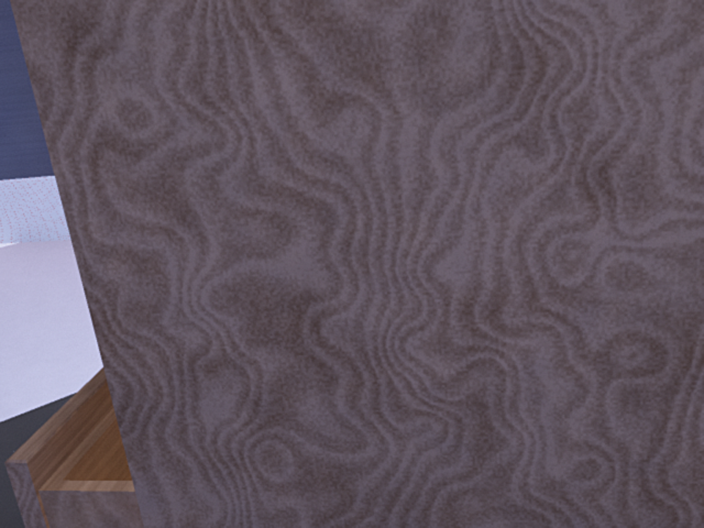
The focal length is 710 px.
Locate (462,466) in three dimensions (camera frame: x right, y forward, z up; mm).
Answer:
(42, 272, -78)

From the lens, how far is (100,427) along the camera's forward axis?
0.398 metres

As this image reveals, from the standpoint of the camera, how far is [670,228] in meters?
0.229

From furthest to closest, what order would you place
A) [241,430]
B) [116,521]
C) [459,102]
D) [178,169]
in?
[116,521], [241,430], [178,169], [459,102]

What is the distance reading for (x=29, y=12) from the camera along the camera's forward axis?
24.0 centimetres

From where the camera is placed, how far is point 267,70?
233mm

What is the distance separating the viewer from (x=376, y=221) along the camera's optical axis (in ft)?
0.803

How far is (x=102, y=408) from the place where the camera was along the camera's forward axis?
1.336 ft

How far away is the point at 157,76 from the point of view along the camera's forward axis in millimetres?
240

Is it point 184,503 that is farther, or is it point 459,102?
point 184,503

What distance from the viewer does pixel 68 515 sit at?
1.147 feet

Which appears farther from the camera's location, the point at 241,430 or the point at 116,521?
the point at 116,521

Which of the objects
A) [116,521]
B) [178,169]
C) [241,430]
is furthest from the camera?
[116,521]

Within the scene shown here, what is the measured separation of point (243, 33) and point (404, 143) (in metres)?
0.063

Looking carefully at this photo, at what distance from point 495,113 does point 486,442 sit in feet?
0.401

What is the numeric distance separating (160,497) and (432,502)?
0.381 ft

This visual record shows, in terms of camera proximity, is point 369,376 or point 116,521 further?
point 116,521

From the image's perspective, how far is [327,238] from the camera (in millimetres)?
250

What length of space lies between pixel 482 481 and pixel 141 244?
0.516 feet

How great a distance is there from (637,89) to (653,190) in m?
0.033

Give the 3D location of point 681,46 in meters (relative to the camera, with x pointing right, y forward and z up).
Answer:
(0.098, 0.210, 0.064)

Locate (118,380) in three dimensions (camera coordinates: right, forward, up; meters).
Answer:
(-0.094, 0.285, -0.047)

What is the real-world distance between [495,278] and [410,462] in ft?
0.272
